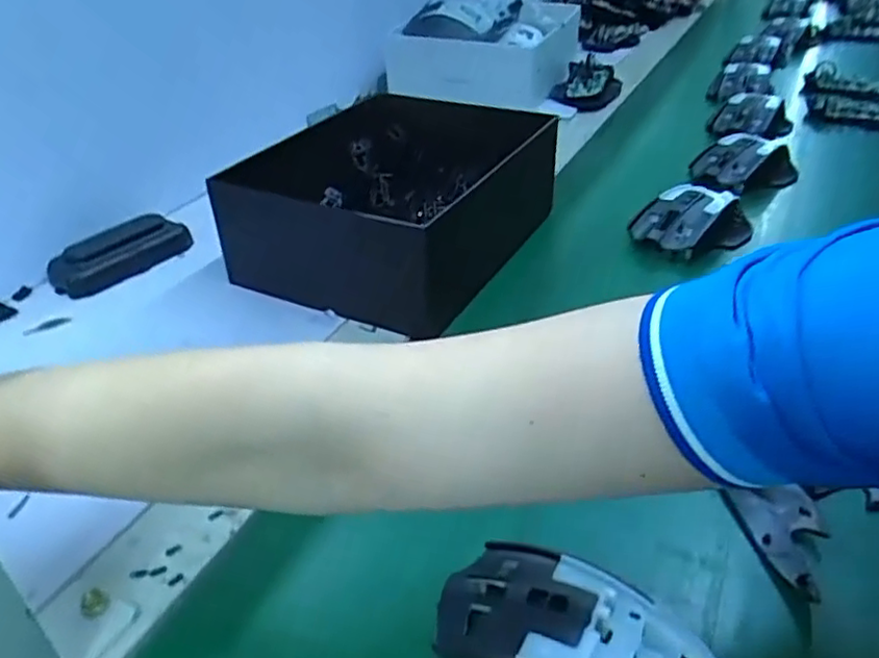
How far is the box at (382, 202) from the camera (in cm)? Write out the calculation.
Edge pixels: (210, 206), (552, 206)
True size ≈ 27.5 cm
Size in the image = 552 − 210 = 342 px
Focal length ≈ 690 px
Depth = focal length × true size / size in the image = 690 × 27.5 / 342 = 55.5 cm
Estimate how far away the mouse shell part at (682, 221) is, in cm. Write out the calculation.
Edge pixels: (628, 234), (741, 208)
True size ≈ 9.6 cm
Size in the image = √((741 − 628)² + (234 − 208)²) = 116 px
Depth = focal length × true size / size in the image = 690 × 9.6 / 116 = 57.1 cm
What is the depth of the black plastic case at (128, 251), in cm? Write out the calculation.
Edge pixels: (50, 284), (183, 224)
True size ≈ 11.7 cm
Size in the image = √((183 − 50)² + (284 − 224)²) = 146 px
Depth = focal length × true size / size in the image = 690 × 11.7 / 146 = 55.3 cm
